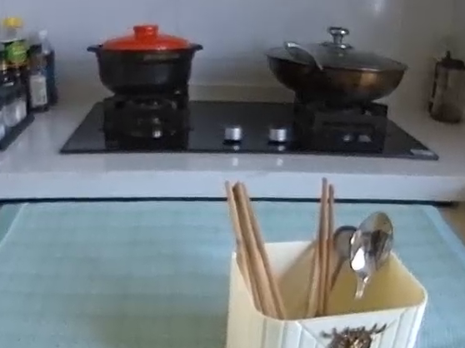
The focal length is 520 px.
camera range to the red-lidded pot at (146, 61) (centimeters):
99.6
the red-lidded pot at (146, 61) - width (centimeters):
19.8
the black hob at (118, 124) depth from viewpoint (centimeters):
104.6
